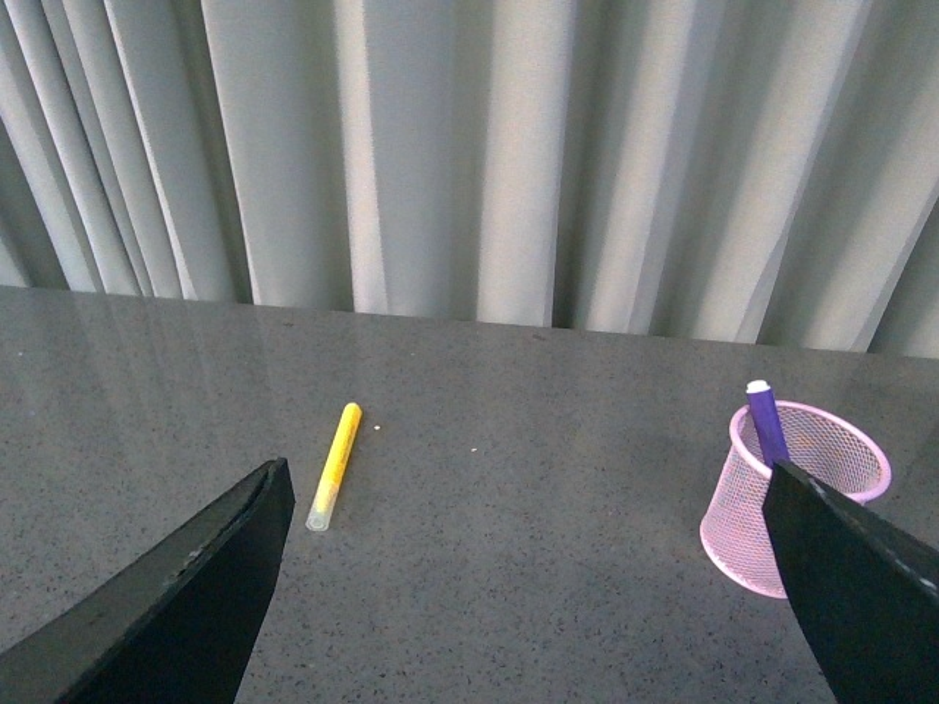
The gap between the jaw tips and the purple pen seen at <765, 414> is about 32.5 cm.
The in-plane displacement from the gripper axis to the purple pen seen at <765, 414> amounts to 18.0 cm to the right and 14.6 cm down.
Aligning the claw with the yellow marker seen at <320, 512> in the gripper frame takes 11.4 cm to the left and 22.9 cm down.
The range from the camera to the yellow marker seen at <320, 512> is 41.2 cm.
